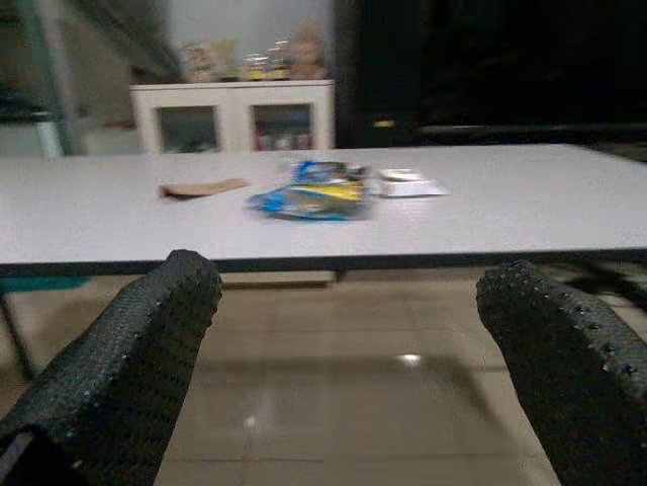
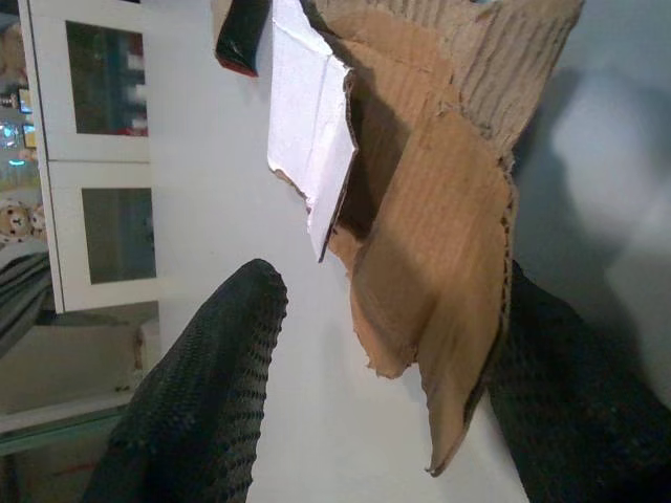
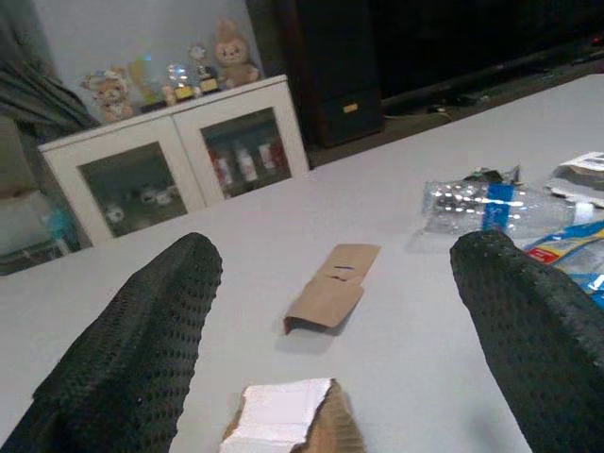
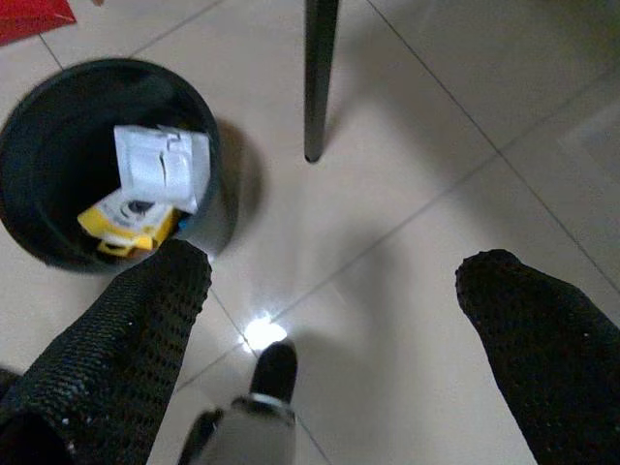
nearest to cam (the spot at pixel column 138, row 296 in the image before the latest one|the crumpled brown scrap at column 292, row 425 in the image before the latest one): spot at pixel column 138, row 296 in the image before the latest one
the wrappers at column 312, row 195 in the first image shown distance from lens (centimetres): 53.0
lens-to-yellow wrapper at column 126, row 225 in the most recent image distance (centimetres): 51.6
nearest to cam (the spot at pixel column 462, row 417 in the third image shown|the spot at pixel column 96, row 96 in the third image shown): spot at pixel column 462, row 417 in the third image shown
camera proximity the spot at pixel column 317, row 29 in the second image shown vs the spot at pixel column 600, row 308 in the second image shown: spot at pixel column 600, row 308 in the second image shown
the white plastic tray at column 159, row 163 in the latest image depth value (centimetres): 52.0
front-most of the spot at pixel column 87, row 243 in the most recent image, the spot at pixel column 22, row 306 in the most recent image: spot at pixel column 87, row 243 in the most recent image
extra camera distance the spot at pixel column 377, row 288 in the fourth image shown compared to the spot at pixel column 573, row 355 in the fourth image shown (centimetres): 57.1
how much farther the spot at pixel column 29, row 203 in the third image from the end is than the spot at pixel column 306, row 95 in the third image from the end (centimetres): 96.0
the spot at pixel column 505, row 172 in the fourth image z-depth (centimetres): 66.8
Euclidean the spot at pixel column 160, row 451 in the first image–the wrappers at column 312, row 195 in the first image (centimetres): 46.7
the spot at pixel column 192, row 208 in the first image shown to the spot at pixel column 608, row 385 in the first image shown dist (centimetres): 58.1
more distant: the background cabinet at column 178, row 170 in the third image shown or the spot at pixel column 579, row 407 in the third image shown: background cabinet at column 178, row 170 in the third image shown
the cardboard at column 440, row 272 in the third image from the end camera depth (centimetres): 8.4
